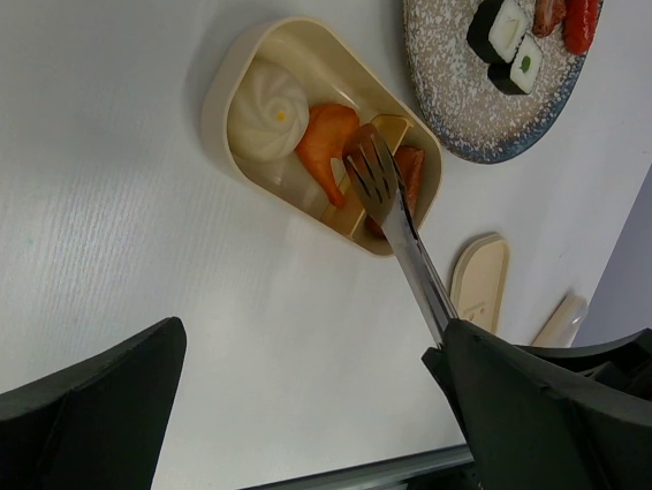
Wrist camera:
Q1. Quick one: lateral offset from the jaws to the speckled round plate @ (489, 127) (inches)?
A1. right: 6.2 in

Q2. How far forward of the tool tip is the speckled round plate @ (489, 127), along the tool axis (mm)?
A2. ~296 mm

